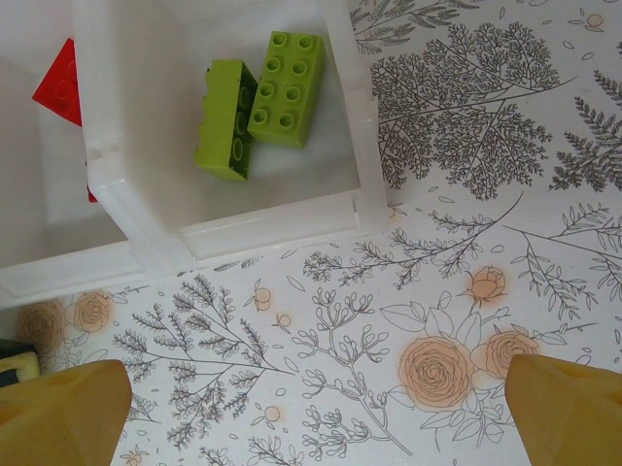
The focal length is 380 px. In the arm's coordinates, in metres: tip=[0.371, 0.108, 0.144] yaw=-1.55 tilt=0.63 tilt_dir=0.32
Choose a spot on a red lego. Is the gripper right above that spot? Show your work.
Red lego: at (56, 92)
Where the gripper would land: (362, 329)
Offset right in the image ≈ -0.191 m
Offset up in the image ≈ 0.153 m
Image right, in the arm's axes = (cos(yaw), sin(yaw)) = (cos(-1.55), sin(-1.55)) = (0.021, -1.000)
Image up, in the arm's axes = (-sin(yaw), cos(yaw)) = (1.000, 0.021)
Move = offset right × image right + offset up × image up = -0.191 × (0.021, -1.000) + 0.153 × (1.000, 0.021) = (0.149, 0.194) m
Target = tip + move = (0.371, 0.108) + (0.149, 0.194) = (0.520, 0.302) m
Distance to move = √(0.149² + 0.194²) = 0.245 m
Lined up (within 0.02 m)? 0.245 ≥ 0.02, so no
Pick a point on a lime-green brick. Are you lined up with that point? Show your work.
Lime-green brick: at (284, 109)
Where the gripper would land: (362, 329)
Offset right in the image ≈ -0.037 m
Offset up in the image ≈ 0.126 m
Image right, in the arm's axes = (cos(yaw), sin(yaw)) = (cos(-1.55), sin(-1.55)) = (0.021, -1.000)
Image up, in the arm's axes = (-sin(yaw), cos(yaw)) = (1.000, 0.021)
Move = offset right × image right + offset up × image up = -0.037 × (0.021, -1.000) + 0.126 × (1.000, 0.021) = (0.125, 0.040) m
Target = tip + move = (0.371, 0.108) + (0.125, 0.040) = (0.496, 0.148) m
Distance to move = √(0.125² + 0.040²) = 0.131 m
Lined up (within 0.02 m)? 0.131 ≥ 0.02, so no
